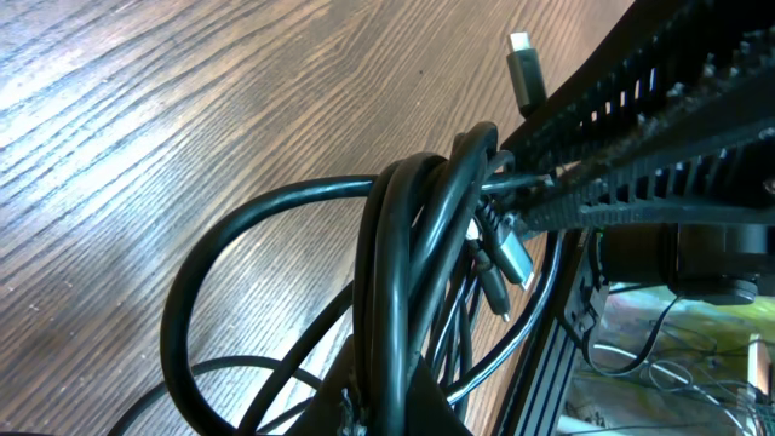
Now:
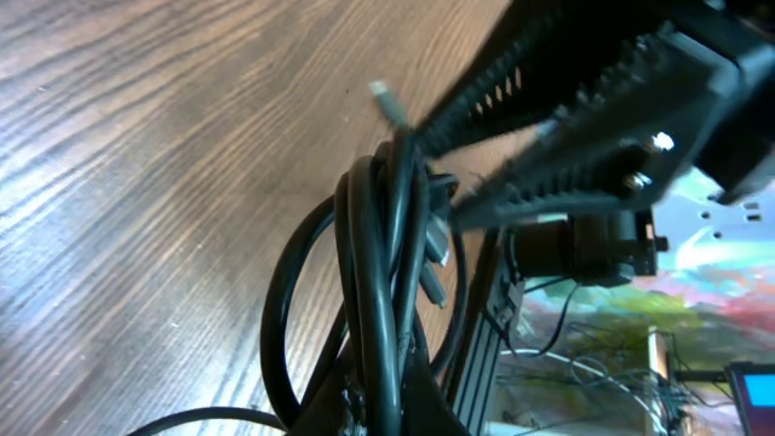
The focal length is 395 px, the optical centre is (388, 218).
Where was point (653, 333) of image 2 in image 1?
[755, 342]
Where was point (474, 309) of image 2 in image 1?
[547, 316]
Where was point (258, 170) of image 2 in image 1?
[322, 161]
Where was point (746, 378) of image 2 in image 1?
out of view
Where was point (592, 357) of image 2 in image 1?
[676, 362]
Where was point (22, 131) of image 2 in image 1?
[87, 126]
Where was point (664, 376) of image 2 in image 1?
[764, 391]
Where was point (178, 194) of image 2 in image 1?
[239, 189]
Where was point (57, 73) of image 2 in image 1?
[120, 63]
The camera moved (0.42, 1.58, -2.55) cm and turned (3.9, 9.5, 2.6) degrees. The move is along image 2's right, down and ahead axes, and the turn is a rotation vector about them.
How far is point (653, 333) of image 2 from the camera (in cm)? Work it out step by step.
In image 1: (755, 342)
Lens distortion: small
With the camera's turn undone = (755, 342) rotated by (-3.9, -9.5, -2.6) degrees = (659, 341)
Shift in y = 341 − 333 = 8 px, too small to triangulate
Depth ≈ 133.8 cm
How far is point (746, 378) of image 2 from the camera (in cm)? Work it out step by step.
In image 1: out of view, so can't triangulate
Depth ≈ 112.6 cm
